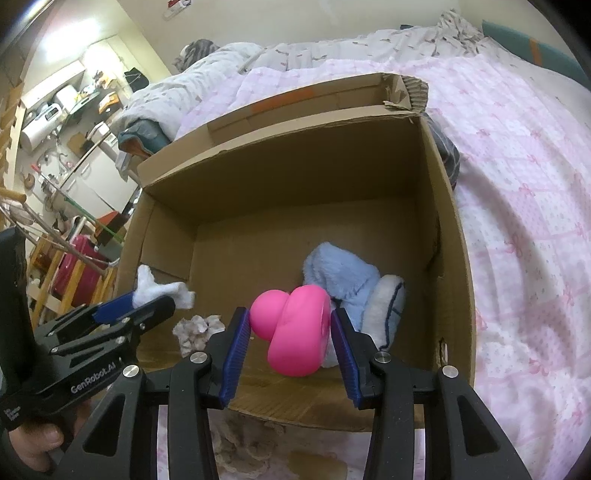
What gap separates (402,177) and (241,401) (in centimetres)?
21.1

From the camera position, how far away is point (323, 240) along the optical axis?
227mm

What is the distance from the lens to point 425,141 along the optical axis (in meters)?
0.12

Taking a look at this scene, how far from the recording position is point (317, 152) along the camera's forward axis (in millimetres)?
172

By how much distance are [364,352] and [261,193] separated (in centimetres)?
18.8

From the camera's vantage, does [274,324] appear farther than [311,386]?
No

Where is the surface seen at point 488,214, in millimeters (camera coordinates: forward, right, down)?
(186, 210, -33)

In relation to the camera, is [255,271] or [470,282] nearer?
[470,282]

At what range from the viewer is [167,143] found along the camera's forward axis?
18.94 inches

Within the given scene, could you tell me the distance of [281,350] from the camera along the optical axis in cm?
9.3

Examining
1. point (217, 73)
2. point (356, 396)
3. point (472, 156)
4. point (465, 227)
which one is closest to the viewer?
point (356, 396)

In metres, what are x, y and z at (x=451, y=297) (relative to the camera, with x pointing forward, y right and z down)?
(0.107, 0.089, 0.031)

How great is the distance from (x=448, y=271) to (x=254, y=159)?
16.5cm

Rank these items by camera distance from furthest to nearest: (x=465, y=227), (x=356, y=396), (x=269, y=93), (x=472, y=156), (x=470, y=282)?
(x=269, y=93) > (x=472, y=156) > (x=465, y=227) > (x=470, y=282) > (x=356, y=396)

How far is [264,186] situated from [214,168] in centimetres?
5.2

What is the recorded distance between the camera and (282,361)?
9.4 cm

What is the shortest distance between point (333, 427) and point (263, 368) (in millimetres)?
126

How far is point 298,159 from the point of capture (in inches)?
7.14

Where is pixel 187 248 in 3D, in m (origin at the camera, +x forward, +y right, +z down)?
(0.278, -0.141, 0.010)

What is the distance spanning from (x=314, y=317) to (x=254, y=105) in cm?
32.5

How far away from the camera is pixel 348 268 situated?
16.3 centimetres

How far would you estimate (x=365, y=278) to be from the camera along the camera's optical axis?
0.16 metres
